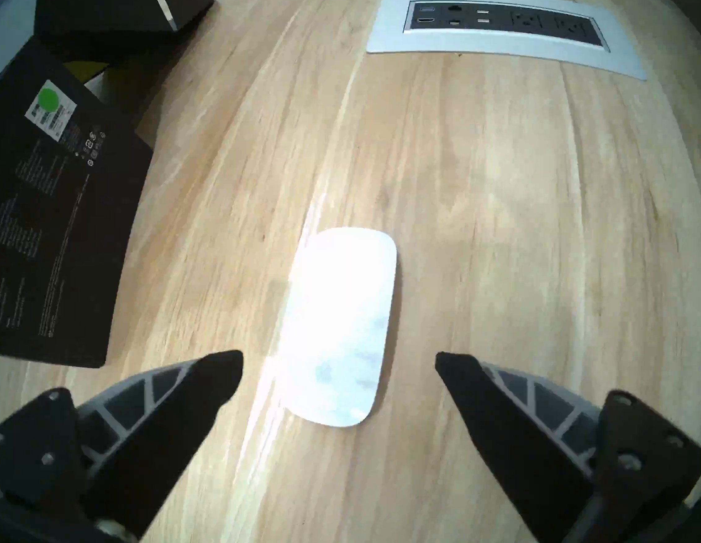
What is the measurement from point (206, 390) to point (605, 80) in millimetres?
325

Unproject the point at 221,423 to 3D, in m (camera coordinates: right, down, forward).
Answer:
(-0.077, 0.091, 0.167)

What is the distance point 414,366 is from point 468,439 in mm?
44

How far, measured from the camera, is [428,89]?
0.717 feet

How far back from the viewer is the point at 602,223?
0.160 m

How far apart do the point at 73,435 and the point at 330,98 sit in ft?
0.859

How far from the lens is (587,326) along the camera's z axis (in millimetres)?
145

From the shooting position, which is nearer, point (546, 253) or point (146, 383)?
point (146, 383)

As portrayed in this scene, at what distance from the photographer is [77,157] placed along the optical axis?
7.31 inches

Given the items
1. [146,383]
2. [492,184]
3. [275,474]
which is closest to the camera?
[146,383]

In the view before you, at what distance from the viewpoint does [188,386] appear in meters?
0.077

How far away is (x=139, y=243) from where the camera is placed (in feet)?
0.759

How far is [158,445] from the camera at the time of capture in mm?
63

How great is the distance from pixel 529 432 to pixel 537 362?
0.100 m

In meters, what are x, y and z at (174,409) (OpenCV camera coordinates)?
(-0.045, 0.036, 0.070)

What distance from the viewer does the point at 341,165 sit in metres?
0.211

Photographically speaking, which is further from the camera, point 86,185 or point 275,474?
point 86,185

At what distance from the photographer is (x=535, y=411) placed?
0.225 ft

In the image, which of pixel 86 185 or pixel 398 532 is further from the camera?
pixel 86 185

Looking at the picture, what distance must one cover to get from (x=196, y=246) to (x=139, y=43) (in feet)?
0.916

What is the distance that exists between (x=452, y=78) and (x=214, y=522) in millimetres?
343

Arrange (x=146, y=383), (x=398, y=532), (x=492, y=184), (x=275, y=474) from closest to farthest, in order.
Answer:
(x=146, y=383) < (x=398, y=532) < (x=275, y=474) < (x=492, y=184)

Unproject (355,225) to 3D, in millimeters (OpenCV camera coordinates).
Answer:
(3, -30, 192)
